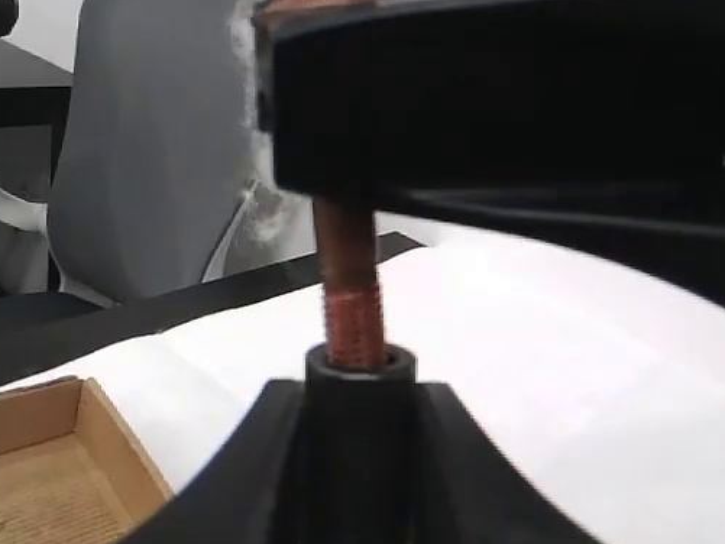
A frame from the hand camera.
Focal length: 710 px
* **point (x=9, y=38) depth (from camera):** 150.8 cm.
* **camera-to-point (x=511, y=203) distance:** 9.7 cm.
* **point (x=155, y=165) or point (x=442, y=421) in front:** Point (x=442, y=421).
